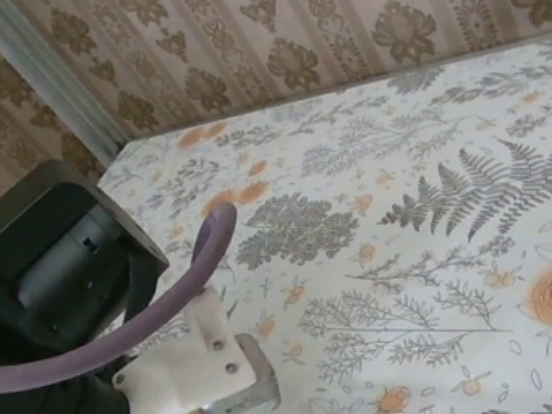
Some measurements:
Q1. What distance separates pixel (86, 266) from the camera? Report lengths in millimetres. No need to be exact.
A1. 257 millimeters

Q2. How far is pixel (86, 147) from me, looking through this camera? Report lengths in millimetres. No need to be exact.
A2. 951 millimeters

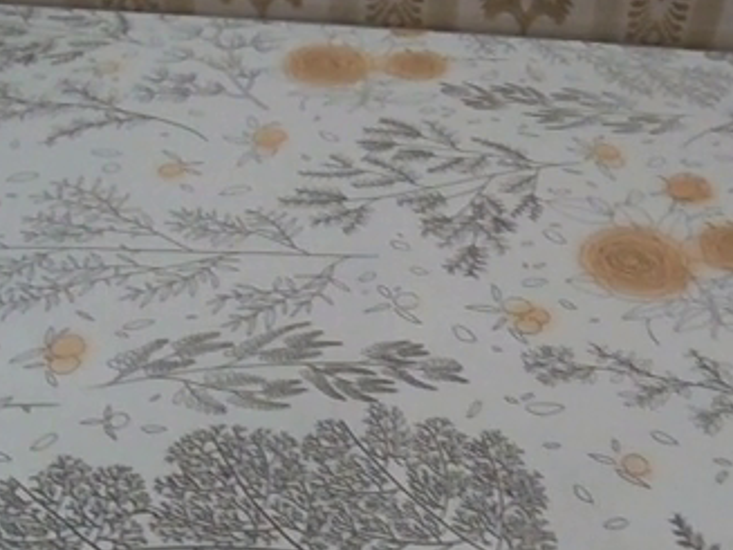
Q3. What distance separates pixel (662, 272) from the camera? Report lengths in millimetres. No need to be exact.
A3. 306 millimeters

Q4. How far is pixel (485, 133) from me, looking through this camera? Report lengths in millimetres. No need to be exact.
A4. 375 millimeters

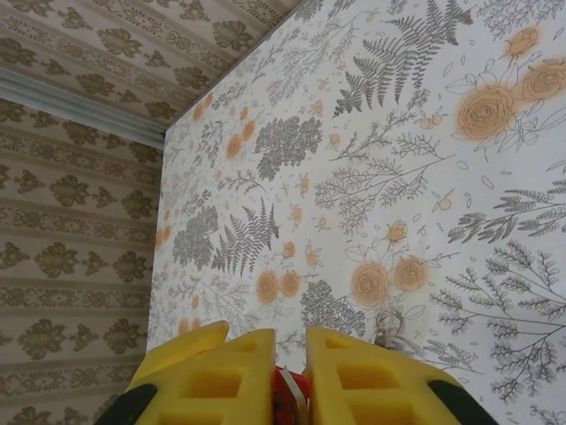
Q5. What distance separates pixel (303, 75) from the camera? Report lengths in millimetres. No need to be exact.
A5. 451 millimeters

Q6. How far is pixel (446, 38) from me, looking through this camera? Report lengths in millimetres. No need to be exact.
A6. 308 millimeters

